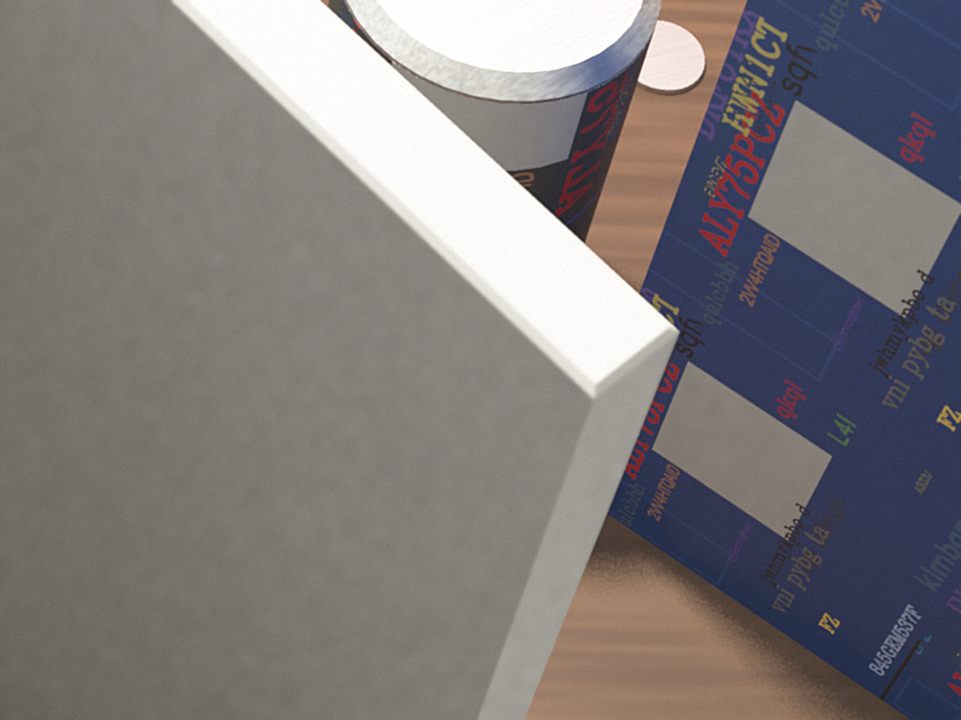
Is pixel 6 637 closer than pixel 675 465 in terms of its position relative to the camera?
Yes

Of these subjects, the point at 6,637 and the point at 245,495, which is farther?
the point at 6,637

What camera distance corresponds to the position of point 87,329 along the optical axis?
39.0cm

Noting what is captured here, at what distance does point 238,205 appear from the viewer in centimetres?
33.1

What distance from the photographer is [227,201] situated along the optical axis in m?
0.33

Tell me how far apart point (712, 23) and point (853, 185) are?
218 mm

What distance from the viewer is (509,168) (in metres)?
0.54

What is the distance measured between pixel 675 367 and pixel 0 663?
0.15 meters

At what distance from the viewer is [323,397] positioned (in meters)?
0.34

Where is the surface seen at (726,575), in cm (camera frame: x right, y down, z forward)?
(5.5, 4.8, 59.5)

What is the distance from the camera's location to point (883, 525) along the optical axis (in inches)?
21.54

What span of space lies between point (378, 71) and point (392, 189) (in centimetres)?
1.7

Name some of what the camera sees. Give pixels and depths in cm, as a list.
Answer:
- coin (671, 61): 68.0 cm

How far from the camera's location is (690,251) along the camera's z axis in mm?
523

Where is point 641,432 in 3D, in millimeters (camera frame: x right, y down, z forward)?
(35, 16, 576)

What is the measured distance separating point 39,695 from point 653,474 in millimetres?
149

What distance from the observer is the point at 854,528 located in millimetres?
554

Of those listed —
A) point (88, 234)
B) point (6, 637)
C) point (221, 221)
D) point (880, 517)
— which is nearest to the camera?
point (221, 221)
